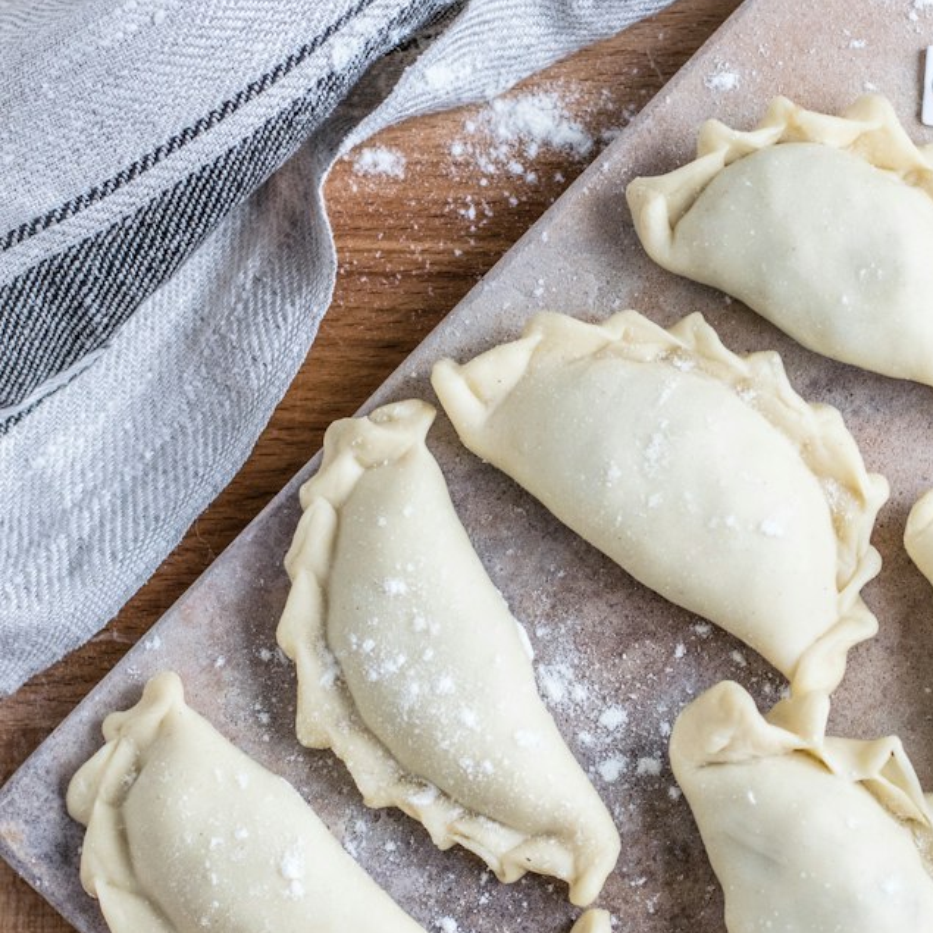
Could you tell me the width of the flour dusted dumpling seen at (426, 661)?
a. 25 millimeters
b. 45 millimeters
b. 45 millimeters

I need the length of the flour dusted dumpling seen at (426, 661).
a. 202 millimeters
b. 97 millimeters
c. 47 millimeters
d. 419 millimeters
b. 97 millimeters

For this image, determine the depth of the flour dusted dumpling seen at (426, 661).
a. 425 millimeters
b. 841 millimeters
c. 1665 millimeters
a. 425 millimeters

